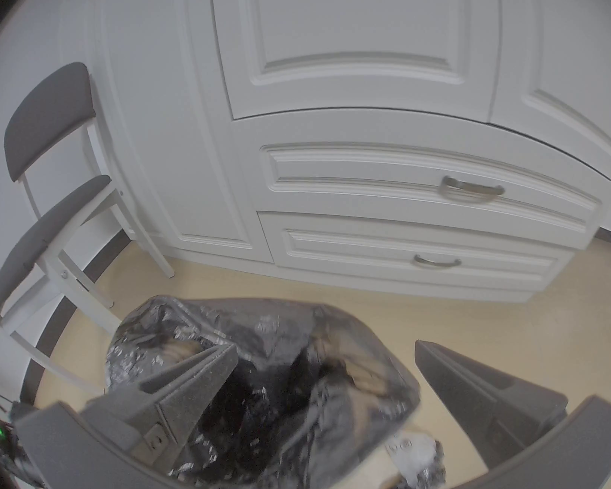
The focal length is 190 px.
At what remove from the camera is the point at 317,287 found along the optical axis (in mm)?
555

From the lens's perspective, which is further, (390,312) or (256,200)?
(390,312)

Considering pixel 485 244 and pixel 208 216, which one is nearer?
pixel 485 244

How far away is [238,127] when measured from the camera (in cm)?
29.1

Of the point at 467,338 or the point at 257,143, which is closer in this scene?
the point at 257,143

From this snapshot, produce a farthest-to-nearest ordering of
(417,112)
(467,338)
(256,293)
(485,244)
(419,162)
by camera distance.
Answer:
(256,293) → (467,338) → (485,244) → (419,162) → (417,112)

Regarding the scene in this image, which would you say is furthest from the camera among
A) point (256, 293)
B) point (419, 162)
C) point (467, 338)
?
point (256, 293)

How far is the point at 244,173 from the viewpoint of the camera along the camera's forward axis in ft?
1.154

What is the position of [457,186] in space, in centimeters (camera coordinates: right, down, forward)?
(22.8, -8.9, 23.5)

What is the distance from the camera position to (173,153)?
0.369 metres

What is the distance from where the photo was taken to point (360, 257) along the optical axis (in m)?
0.432

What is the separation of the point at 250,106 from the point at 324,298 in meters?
0.478

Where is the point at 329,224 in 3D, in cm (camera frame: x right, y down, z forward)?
(4.8, -4.1, 38.8)

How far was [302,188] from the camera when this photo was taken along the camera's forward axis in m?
0.343

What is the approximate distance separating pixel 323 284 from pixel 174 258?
0.627 metres

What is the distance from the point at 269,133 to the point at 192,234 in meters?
0.427

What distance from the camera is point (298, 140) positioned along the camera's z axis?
0.282 meters

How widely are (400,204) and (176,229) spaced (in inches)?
25.35

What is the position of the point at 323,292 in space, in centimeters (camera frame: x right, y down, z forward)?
(5.2, 13.7, 54.4)

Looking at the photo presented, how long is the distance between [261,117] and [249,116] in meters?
0.029

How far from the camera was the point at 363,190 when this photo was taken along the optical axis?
310 mm

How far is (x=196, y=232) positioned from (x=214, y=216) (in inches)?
4.86

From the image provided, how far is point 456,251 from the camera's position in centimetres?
33.7
